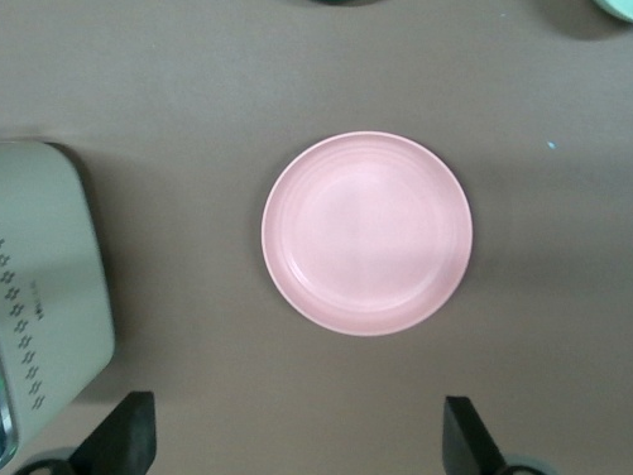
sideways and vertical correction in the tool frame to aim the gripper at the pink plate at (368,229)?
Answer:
Go 4.6 cm to the right and 4.2 cm up.
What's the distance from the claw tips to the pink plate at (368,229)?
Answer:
Looks like 33.1 cm.
